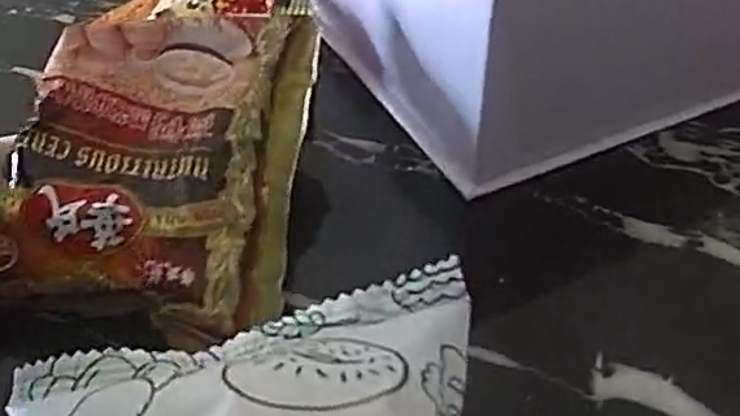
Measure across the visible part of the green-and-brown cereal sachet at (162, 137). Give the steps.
True span ≈ 6.0 cm
Edges: (36, 107), (293, 168)
Apparent span = sqrt((293 - 36)^2 + (168 - 107)^2) = 264 px
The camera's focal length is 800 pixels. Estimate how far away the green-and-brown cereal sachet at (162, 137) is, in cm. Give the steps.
Depth = focal length * true span / apparent span = 800 * 6.0 / 264 = 18.2 cm
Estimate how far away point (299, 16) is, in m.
0.20
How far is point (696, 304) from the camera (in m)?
0.17
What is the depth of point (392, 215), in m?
0.20
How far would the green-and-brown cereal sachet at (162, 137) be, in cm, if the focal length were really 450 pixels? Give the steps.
Depth = focal length * true span / apparent span = 450 * 6.0 / 264 = 10.2 cm
